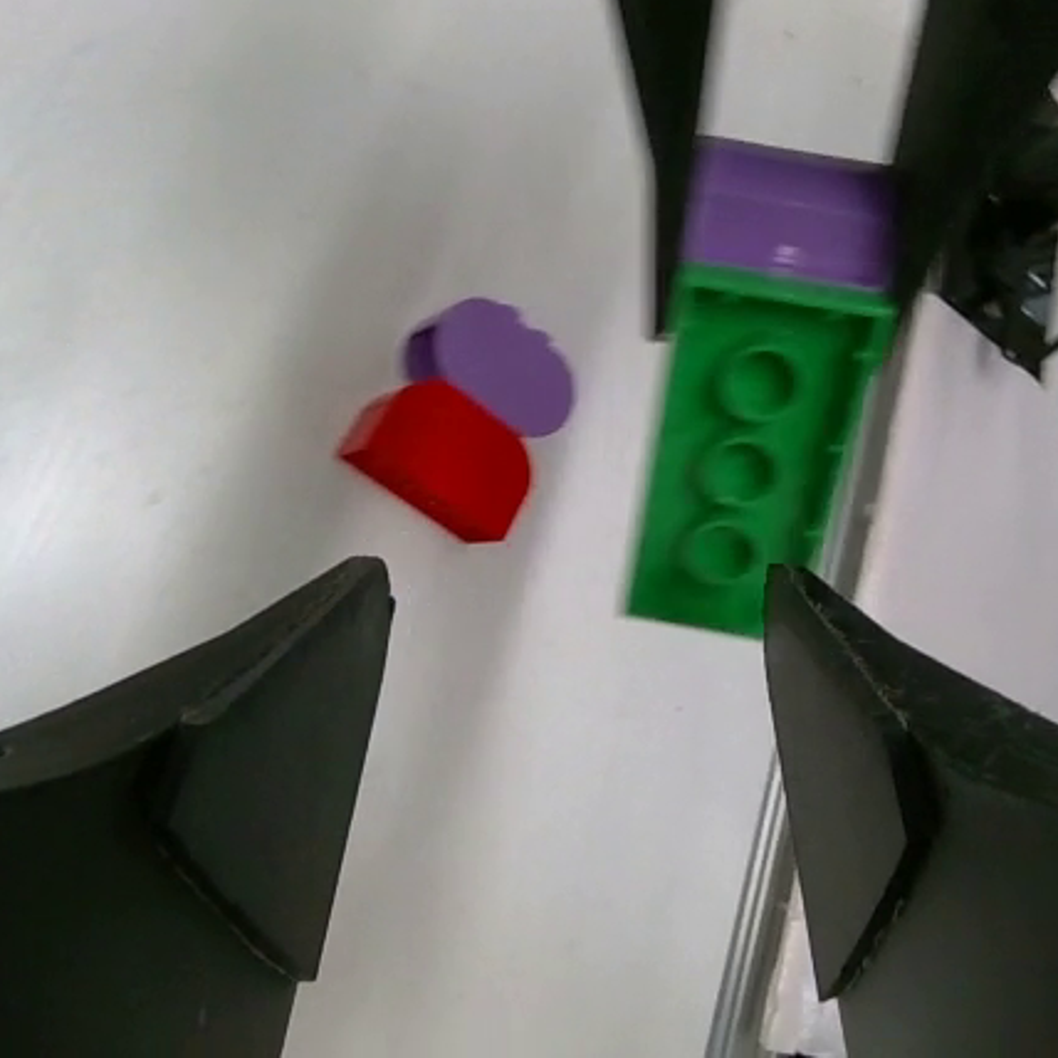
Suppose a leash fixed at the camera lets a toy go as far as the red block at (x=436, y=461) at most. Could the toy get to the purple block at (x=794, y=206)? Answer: yes
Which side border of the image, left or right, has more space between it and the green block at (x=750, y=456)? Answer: left
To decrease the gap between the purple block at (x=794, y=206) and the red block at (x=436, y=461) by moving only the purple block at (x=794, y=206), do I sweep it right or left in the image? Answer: left
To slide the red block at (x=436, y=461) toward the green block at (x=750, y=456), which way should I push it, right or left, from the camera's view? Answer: right
